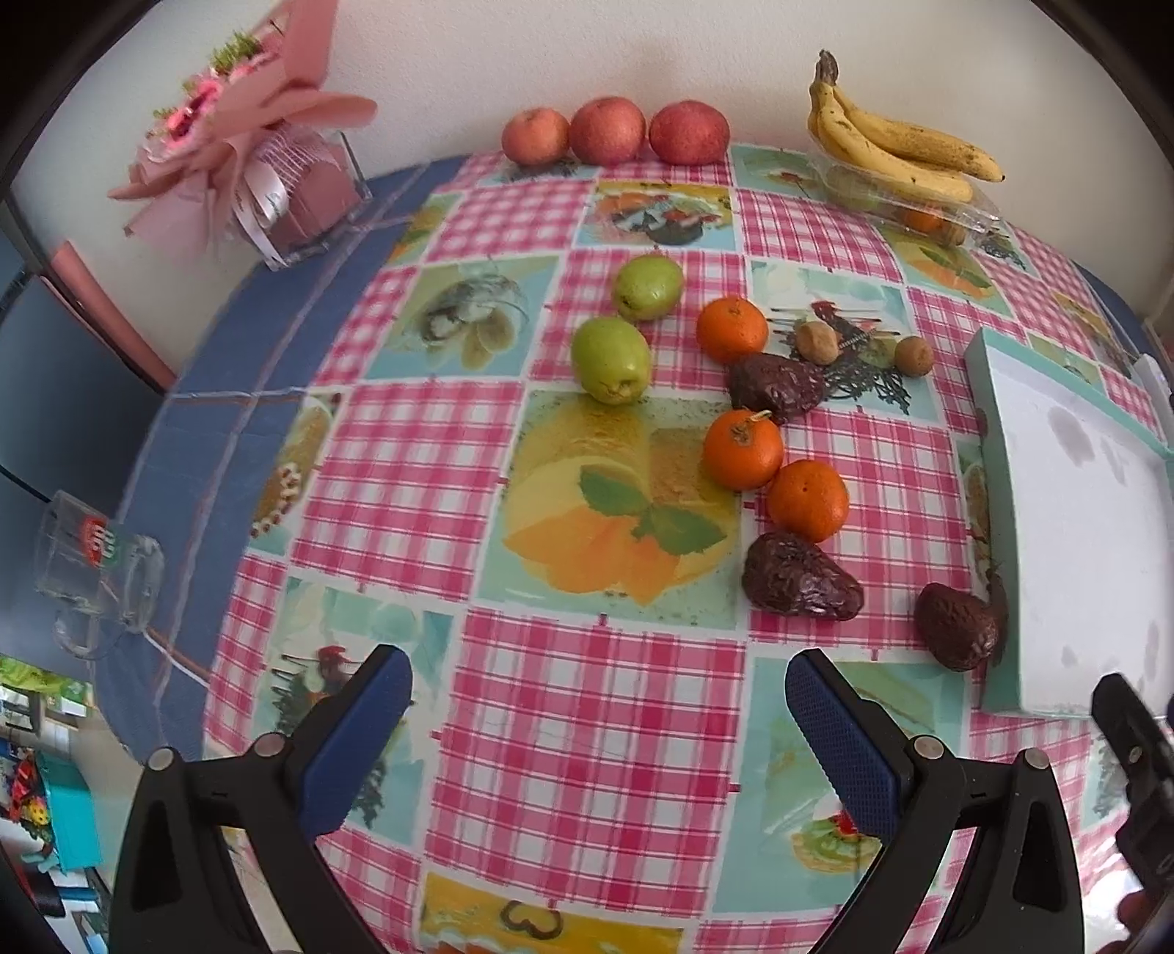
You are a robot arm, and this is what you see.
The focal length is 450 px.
Input: The arm sets a ruler down so it separates the orange located at (808, 494) from the green round fruit located at (609, 352). Which side of the ruler is the orange located at (808, 494) on in the image, left or right?
[a] right
[b] left
Output: a
Input: If this photo were flipped horizontally, left to right, would the green round fruit located at (609, 352) be on the left or right side of the orange located at (808, 494)?
[a] left
[b] right
Output: b
